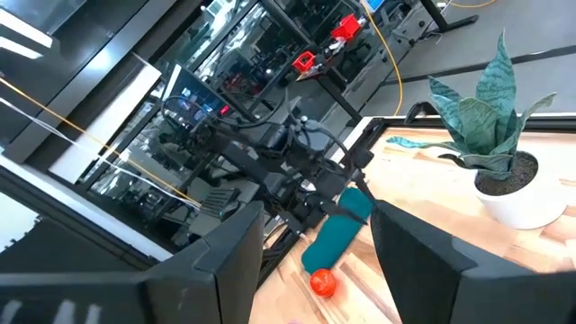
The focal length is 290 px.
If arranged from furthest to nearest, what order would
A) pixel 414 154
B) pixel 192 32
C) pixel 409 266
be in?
pixel 192 32 → pixel 414 154 → pixel 409 266

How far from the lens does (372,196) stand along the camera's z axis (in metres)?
0.65

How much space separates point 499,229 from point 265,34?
151.69 inches

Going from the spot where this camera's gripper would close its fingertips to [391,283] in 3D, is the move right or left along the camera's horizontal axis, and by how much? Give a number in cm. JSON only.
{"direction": "right", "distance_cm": 1.9}

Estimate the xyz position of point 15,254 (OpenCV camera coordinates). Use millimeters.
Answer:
(-2372, 786, 2464)

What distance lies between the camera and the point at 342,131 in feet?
10.97

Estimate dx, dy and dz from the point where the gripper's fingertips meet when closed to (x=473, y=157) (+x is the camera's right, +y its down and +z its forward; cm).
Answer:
(21.1, -2.5, 24.6)

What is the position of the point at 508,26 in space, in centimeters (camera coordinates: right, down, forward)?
(169.6, -106.8, 227.3)

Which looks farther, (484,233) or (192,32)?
(192,32)

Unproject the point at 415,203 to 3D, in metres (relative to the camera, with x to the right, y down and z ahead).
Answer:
(0.246, 0.084, 0.587)

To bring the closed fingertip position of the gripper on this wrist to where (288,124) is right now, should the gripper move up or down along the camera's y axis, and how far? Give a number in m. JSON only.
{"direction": "up", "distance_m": 0.091}

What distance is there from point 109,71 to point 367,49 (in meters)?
3.51

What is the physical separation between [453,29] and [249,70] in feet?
7.71

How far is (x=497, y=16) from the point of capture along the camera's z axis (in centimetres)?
248.5

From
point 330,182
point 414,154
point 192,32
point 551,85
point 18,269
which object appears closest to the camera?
point 330,182

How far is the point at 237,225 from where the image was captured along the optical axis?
0.08 m

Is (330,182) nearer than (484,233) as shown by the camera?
No

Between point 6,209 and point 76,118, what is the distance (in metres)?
1.06

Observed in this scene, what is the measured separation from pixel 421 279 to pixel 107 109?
3863 millimetres

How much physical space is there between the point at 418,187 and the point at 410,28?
3.66 metres

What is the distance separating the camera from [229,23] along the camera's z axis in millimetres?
3661

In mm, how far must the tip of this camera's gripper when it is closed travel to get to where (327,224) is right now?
670

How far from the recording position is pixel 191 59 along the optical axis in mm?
3552

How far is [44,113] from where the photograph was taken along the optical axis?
2959mm

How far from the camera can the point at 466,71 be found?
7.533 feet

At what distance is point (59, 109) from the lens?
9.856 feet

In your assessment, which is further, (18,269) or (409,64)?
(409,64)
